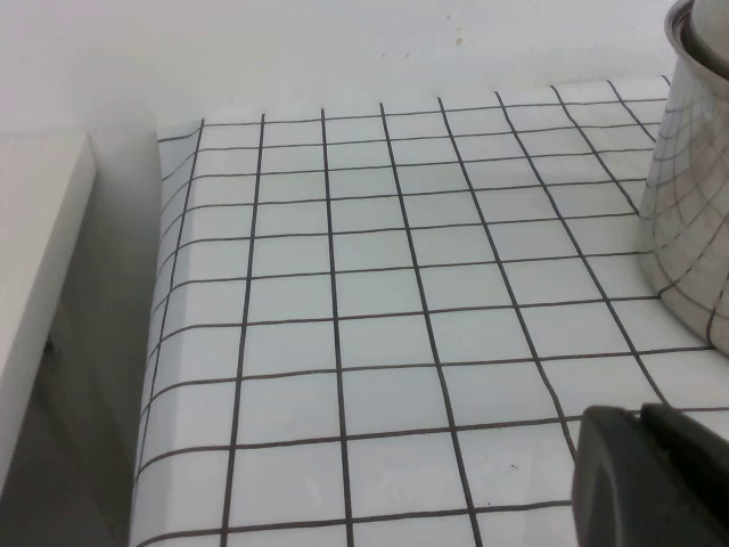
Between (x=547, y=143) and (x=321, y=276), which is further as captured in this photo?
(x=547, y=143)

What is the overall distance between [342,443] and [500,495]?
6.7 cm

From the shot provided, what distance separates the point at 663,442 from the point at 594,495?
0.043ft

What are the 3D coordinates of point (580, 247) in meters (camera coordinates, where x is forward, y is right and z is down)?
(0.389, 0.124, -0.020)

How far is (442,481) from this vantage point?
0.277 metres

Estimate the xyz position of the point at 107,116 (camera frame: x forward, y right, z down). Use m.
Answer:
(0.508, -0.185, -0.122)

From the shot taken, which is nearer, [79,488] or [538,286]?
[538,286]

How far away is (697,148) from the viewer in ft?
0.998

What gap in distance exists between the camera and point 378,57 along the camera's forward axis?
51.9cm

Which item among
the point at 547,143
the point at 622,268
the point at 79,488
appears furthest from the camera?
the point at 79,488

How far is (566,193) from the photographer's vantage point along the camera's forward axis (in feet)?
1.422

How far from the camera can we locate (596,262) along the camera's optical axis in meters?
0.380

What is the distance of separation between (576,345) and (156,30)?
13.83 inches

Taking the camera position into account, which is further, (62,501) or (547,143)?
(62,501)

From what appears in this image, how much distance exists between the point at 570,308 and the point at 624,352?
36 mm

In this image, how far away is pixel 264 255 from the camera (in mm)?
391

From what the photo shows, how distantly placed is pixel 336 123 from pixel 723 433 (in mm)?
334

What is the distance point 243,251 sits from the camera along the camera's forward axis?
0.395 meters

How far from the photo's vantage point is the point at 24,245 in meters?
0.410

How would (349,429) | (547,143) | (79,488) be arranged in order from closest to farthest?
1. (349,429)
2. (547,143)
3. (79,488)

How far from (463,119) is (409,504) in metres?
0.328

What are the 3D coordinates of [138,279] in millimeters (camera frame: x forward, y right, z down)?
(597, -191, -3)

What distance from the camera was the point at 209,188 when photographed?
44.8cm
